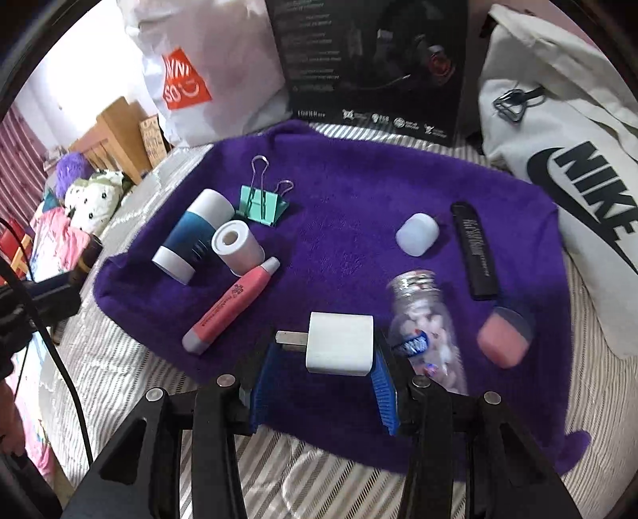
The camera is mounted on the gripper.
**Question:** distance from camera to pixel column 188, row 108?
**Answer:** about 22.5 cm

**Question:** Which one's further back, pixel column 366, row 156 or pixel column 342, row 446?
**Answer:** pixel column 366, row 156

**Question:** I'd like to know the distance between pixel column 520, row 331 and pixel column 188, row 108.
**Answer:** about 39.3 cm

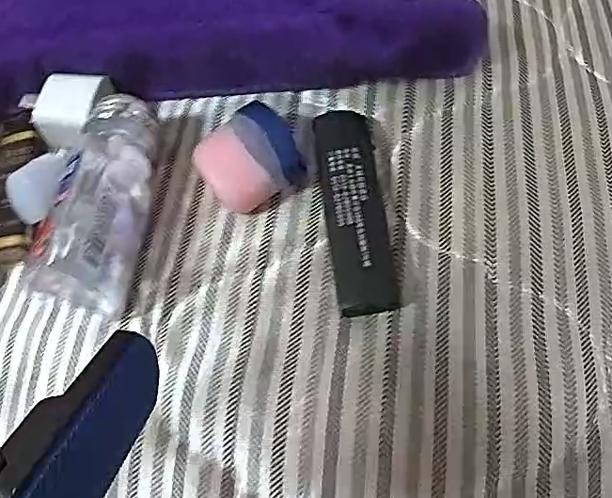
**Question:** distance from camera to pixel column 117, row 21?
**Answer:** about 27.6 cm

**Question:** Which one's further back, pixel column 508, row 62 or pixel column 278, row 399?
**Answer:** pixel column 508, row 62

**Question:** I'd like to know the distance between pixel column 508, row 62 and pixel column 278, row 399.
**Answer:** about 16.6 cm

